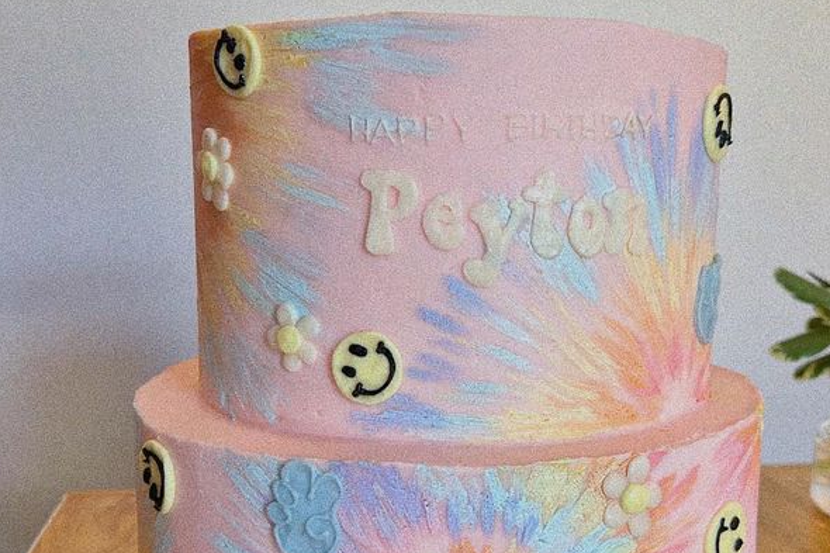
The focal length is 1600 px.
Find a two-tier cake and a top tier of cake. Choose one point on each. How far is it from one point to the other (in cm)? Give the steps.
Two-tier cake: at (452, 420), depth ~ 53.6 cm
Top tier of cake: at (456, 225), depth ~ 52.2 cm
Difference in the image plane ~ 6.4 cm
Depth difference = 53.6 - 52.2 = 1.4 cm
Distance = sqrt(difference in the image plane**2 + depth difference**2) = sqrt(6.4**2 + 1.4**2) = 6.6 cm
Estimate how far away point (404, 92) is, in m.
0.52
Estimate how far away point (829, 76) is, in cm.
100.0
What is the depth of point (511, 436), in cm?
53.8
